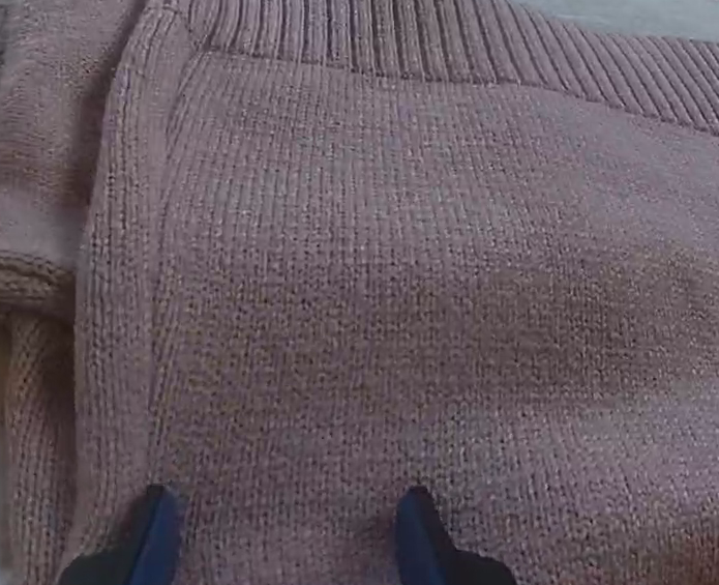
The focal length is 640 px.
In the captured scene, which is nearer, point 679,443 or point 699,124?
point 679,443

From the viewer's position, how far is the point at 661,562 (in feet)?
0.385

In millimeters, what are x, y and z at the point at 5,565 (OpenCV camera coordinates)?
(-64, 49, 95)

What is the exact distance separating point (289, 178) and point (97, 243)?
58 mm

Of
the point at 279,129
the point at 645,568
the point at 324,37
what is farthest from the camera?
the point at 324,37

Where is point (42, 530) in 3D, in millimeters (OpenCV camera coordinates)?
(-58, 44, 101)

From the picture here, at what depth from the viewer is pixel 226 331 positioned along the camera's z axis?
0.133 m

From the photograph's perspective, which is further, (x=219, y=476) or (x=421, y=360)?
(x=421, y=360)

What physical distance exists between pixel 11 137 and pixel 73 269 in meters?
0.046

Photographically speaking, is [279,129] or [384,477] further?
[279,129]

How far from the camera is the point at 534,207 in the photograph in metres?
0.180

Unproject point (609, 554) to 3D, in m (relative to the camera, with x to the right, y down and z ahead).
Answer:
(0.054, 0.053, 0.117)

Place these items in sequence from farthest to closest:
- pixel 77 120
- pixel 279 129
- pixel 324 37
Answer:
pixel 324 37, pixel 279 129, pixel 77 120

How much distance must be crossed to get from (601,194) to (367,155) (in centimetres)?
7.5

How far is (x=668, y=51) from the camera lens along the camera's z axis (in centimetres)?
26.7

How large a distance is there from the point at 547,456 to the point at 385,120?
0.376ft

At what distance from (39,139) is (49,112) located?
1.1 centimetres

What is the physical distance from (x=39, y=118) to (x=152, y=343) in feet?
0.236

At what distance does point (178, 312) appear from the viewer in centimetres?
13.2

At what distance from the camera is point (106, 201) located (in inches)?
5.33

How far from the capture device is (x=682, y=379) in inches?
5.93

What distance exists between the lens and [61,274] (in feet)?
0.412

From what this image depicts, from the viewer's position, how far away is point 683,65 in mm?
261
